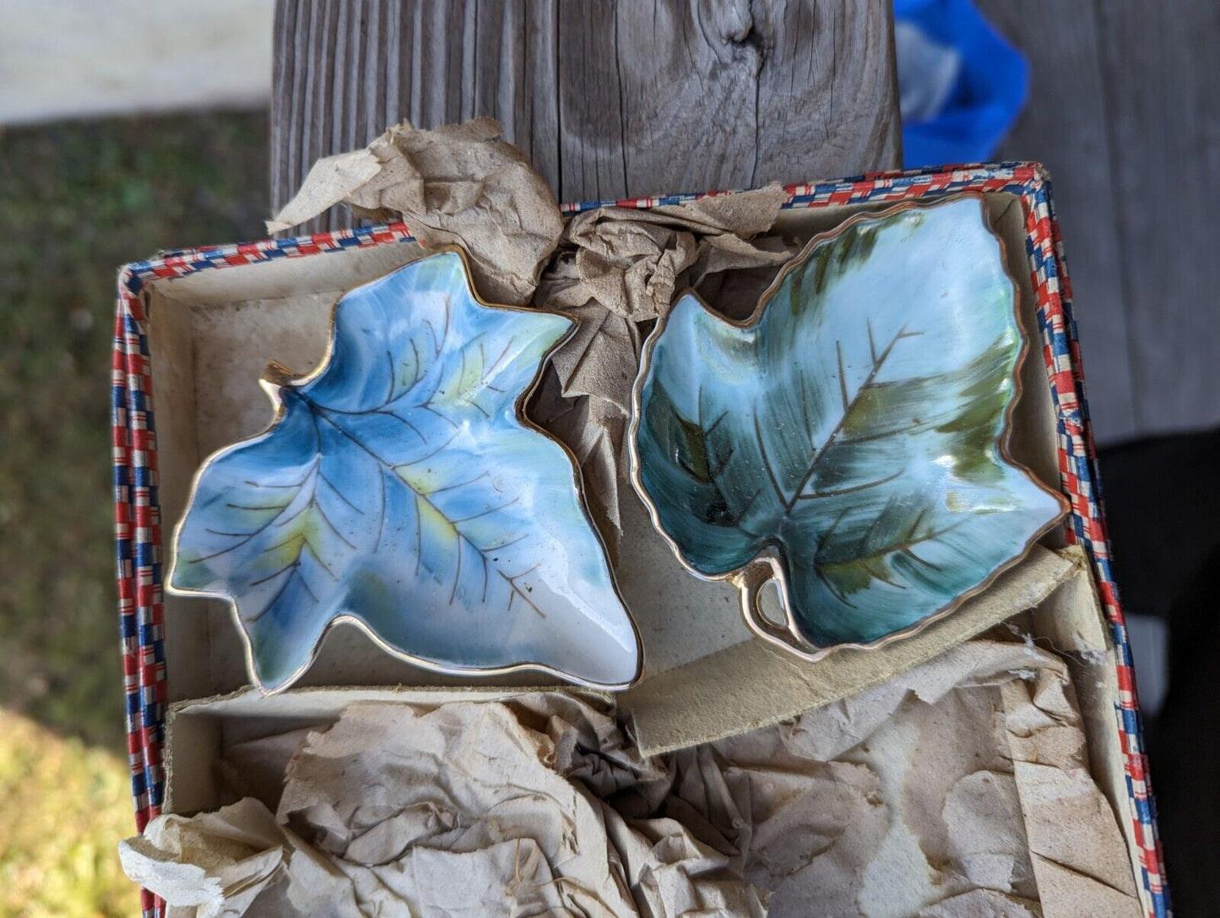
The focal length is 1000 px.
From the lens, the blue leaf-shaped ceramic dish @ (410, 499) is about 18.5 cm away.
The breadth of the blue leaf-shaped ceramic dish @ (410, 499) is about 8.1 cm.
